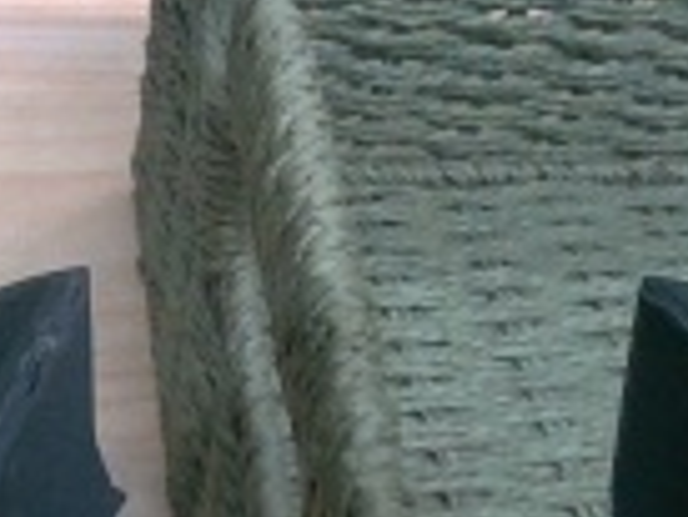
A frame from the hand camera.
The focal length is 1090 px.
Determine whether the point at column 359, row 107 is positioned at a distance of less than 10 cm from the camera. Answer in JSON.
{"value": false}
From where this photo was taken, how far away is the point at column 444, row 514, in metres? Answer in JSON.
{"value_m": 0.215}
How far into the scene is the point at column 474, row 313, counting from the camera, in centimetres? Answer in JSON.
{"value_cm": 24.9}
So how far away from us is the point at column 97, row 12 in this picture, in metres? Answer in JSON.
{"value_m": 0.315}
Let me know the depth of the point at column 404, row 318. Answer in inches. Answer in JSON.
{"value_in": 9.5}
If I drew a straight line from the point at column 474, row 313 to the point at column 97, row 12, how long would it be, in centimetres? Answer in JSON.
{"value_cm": 14.6}
